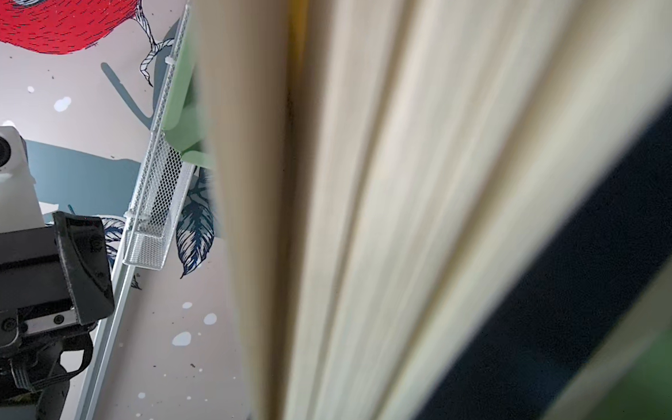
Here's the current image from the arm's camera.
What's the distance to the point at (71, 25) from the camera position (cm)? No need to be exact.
approximately 45 centimeters
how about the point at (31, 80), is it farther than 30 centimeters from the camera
yes
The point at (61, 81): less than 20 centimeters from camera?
no
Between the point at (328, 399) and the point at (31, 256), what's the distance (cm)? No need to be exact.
approximately 26 centimeters
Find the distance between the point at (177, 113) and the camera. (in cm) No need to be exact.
approximately 21 centimeters
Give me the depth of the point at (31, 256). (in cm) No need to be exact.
approximately 24 centimeters
